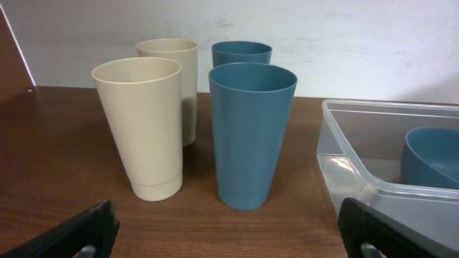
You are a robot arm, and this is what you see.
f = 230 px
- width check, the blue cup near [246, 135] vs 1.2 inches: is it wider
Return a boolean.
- true
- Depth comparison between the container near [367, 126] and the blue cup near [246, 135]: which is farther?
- The container is farther.
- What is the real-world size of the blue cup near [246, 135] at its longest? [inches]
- Roughly 7.1 inches.
